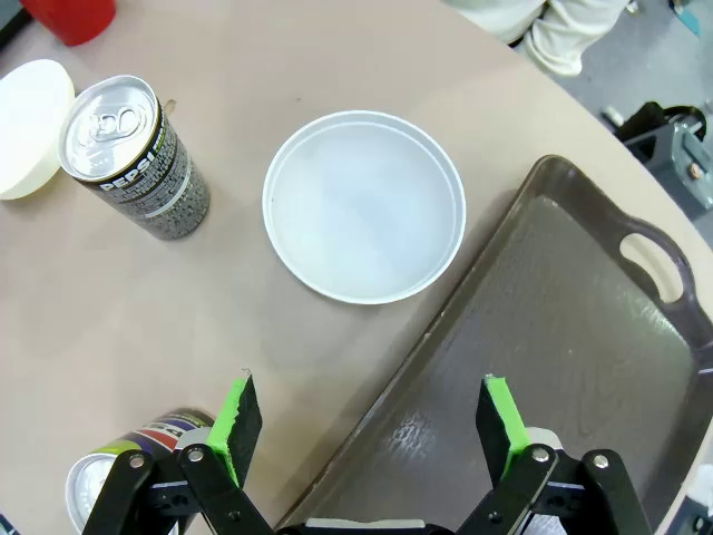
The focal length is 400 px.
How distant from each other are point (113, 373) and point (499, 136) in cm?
32.6

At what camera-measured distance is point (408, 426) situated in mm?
243

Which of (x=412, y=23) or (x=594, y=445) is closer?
(x=594, y=445)

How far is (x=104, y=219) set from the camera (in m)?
0.240

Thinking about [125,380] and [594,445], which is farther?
[594,445]

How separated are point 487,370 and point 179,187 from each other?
0.216 metres

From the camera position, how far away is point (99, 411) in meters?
0.219

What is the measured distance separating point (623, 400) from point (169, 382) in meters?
0.332

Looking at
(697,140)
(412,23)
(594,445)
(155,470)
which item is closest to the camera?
(155,470)

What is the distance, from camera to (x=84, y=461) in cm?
11.6

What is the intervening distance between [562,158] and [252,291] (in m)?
0.234

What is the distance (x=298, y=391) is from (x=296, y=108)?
193 mm

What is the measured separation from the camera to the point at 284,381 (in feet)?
0.786

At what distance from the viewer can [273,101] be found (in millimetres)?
269

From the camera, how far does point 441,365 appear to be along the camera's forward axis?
0.827 feet

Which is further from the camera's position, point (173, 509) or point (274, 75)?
point (274, 75)

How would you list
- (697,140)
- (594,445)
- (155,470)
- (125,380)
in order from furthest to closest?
(697,140) > (594,445) > (125,380) > (155,470)

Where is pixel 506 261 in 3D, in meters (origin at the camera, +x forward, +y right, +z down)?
(0.270, 0.100, -0.010)

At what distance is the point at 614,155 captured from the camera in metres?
0.304

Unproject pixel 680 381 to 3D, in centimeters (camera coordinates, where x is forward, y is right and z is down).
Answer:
(27.6, 28.7, 9.5)

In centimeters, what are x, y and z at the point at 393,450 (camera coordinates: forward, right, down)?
(23.9, 2.0, 11.0)

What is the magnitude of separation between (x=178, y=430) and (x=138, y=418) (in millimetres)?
68

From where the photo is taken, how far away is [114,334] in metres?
0.229
